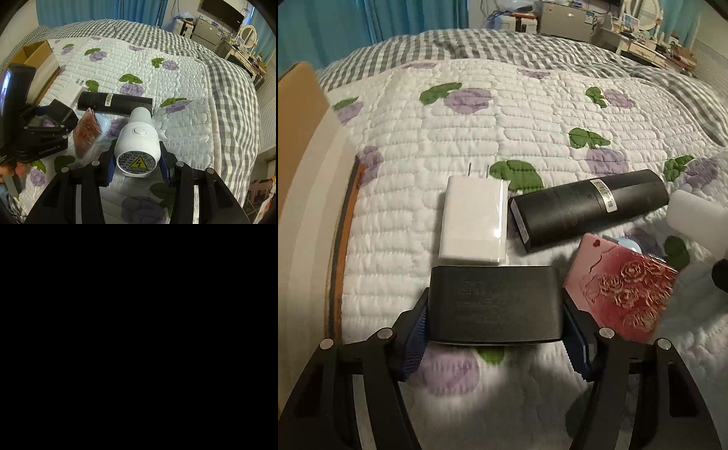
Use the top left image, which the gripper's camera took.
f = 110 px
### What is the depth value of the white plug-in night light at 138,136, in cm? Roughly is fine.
9 cm.

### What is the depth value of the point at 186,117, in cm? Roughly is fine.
13 cm.

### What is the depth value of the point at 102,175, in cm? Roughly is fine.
6 cm.

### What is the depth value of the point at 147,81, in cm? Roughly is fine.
23 cm.

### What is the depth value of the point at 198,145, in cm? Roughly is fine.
10 cm.

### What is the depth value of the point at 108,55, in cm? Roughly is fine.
24 cm.

